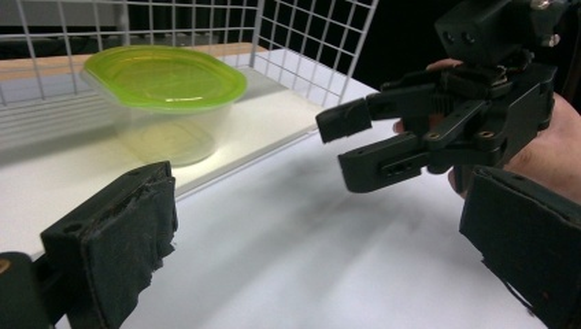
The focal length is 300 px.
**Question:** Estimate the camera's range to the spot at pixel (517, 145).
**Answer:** 15.6 cm

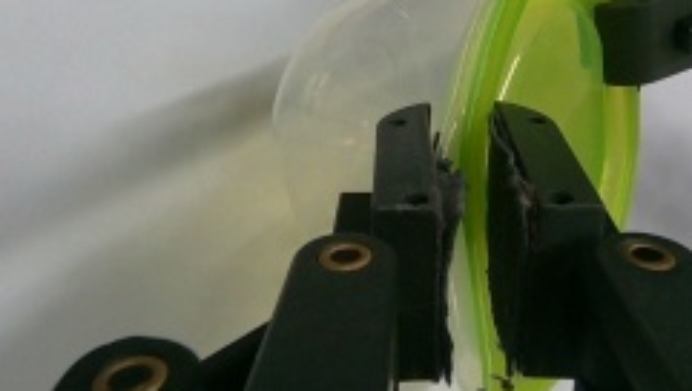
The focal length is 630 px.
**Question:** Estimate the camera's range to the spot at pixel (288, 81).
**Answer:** 20.8 cm

